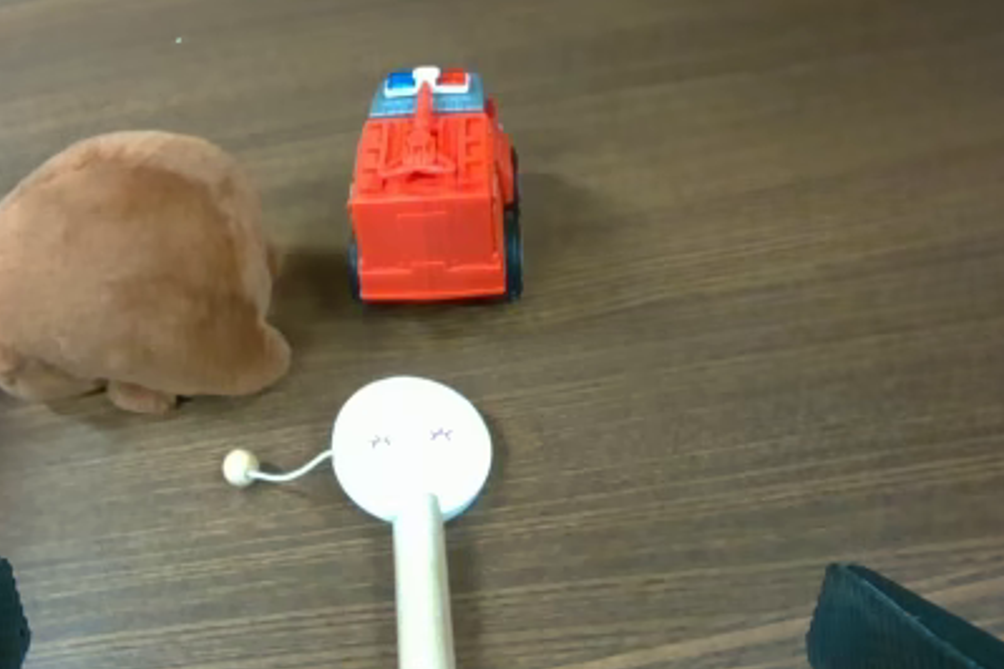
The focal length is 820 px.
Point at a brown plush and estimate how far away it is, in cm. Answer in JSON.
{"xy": [124, 257], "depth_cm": 25.4}
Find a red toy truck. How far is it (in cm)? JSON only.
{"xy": [436, 242], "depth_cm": 27.1}
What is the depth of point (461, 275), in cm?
28.1
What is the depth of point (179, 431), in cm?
28.9
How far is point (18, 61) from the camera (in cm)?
50.2
